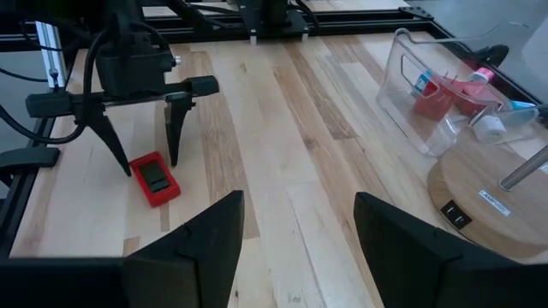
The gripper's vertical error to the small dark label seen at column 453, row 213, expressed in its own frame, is 113 mm down.
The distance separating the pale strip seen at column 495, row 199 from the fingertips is 307 mm.
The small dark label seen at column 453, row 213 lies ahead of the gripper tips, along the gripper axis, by 171 mm.
